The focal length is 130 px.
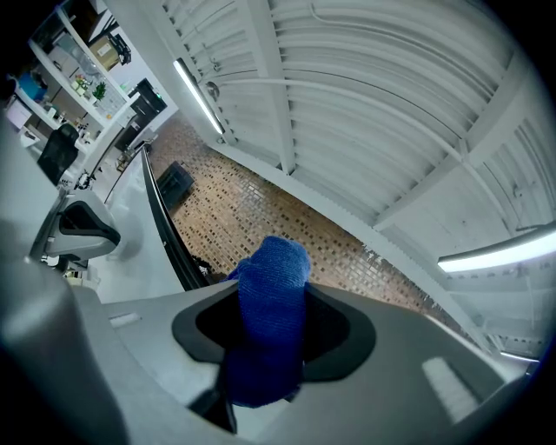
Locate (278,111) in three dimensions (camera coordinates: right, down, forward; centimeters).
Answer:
(3.2, -97.3, 98.0)

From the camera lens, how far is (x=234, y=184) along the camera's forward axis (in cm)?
191.8

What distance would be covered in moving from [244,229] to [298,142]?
1234 millimetres

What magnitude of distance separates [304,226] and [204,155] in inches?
94.56

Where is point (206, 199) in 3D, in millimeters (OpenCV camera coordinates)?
(-1087, -337, 1943)

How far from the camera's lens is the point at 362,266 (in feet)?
4.114

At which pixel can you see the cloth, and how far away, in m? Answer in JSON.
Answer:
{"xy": [272, 322], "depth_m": 0.080}

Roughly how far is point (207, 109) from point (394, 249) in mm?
2734

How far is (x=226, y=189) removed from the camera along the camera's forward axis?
1.917 meters

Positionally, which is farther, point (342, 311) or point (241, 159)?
point (241, 159)

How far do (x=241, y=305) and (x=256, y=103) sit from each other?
1779 mm

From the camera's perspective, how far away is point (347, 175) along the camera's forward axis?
1265mm

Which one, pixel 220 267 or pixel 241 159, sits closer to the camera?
pixel 220 267

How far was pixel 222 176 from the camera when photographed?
79.59 inches

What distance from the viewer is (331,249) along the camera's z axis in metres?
1.382

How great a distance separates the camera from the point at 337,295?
79 mm

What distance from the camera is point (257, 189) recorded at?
180.3cm

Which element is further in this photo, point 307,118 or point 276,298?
point 307,118
